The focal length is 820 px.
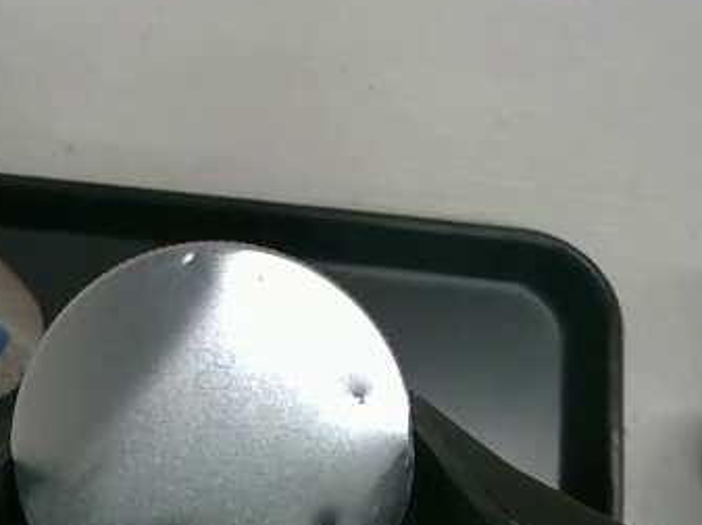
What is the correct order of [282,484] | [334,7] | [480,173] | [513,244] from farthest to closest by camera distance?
1. [334,7]
2. [480,173]
3. [513,244]
4. [282,484]

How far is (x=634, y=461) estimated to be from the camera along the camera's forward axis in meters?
0.330

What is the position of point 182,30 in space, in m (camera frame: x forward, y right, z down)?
(0.386, -0.080, -0.109)

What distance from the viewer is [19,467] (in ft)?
0.363

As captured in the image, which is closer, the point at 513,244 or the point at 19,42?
the point at 513,244

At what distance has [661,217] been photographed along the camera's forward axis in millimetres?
369

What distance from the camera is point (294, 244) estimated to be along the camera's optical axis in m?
0.343

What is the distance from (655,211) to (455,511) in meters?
0.298

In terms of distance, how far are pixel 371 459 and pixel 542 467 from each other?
0.235 m

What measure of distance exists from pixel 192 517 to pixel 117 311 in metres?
0.030

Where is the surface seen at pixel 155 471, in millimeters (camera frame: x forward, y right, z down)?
(105, -26, 28)

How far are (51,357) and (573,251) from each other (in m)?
0.259

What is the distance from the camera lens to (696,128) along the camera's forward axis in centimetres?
38.7

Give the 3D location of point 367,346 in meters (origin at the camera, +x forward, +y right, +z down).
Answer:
(0.114, 0.002, 0.012)

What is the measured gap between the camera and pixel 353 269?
1.145ft

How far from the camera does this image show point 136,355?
0.108 metres

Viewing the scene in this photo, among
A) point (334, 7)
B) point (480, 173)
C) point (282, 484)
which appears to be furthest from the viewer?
point (334, 7)

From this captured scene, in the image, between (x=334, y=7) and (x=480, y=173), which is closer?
(x=480, y=173)

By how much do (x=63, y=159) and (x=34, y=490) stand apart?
0.908ft

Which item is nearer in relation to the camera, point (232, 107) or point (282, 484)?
point (282, 484)

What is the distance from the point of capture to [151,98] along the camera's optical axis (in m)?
0.372

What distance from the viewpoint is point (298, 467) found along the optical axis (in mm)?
107

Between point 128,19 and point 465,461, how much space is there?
1.096ft
